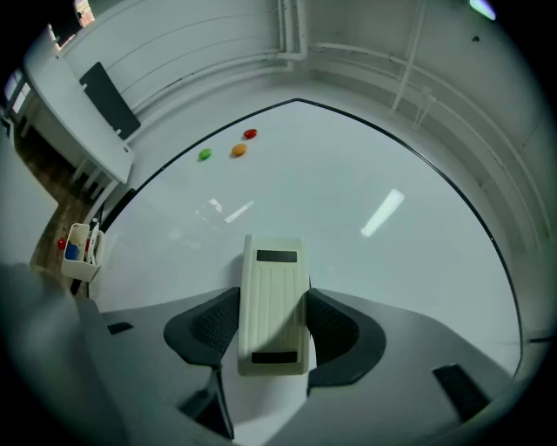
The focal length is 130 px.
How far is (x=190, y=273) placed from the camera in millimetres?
132

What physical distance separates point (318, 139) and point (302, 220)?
17.1 cm

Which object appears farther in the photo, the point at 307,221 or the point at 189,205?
the point at 189,205

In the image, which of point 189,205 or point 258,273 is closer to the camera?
point 258,273

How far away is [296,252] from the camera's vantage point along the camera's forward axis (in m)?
0.10

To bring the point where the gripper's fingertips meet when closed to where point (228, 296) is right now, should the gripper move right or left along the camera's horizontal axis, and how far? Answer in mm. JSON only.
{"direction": "left", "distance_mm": 26}

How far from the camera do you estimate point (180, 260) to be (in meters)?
0.14

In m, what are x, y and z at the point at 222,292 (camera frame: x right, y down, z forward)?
(-0.057, 0.070, 0.120)

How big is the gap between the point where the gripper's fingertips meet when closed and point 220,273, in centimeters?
5.8

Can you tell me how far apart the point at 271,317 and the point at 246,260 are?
46 millimetres

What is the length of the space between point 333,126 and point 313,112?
0.09 metres

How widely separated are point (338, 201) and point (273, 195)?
0.263 feet

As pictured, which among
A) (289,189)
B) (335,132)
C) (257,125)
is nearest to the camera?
(289,189)

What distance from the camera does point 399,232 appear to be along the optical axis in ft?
0.40

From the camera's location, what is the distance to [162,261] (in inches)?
5.65

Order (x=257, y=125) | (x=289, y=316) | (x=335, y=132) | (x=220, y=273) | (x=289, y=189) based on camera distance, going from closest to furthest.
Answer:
(x=289, y=316) → (x=220, y=273) → (x=289, y=189) → (x=335, y=132) → (x=257, y=125)

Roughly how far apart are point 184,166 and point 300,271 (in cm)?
30.5

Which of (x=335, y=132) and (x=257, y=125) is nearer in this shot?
(x=335, y=132)

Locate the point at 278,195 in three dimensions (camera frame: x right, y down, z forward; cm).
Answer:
(0.2, -3.5, 16.3)

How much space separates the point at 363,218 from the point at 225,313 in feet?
0.52

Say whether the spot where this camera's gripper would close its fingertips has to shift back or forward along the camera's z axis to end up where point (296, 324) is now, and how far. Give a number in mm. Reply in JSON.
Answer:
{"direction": "back", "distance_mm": 26}

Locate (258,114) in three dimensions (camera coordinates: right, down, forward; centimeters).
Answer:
(-5.4, -30.3, 30.1)

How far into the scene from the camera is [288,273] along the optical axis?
95 mm

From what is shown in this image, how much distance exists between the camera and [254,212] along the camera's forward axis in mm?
156

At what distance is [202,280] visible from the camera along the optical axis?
127 mm

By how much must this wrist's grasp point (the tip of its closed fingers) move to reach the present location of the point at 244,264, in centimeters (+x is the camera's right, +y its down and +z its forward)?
(-1.8, -2.2, -1.0)

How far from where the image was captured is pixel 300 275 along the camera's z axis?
0.10 meters
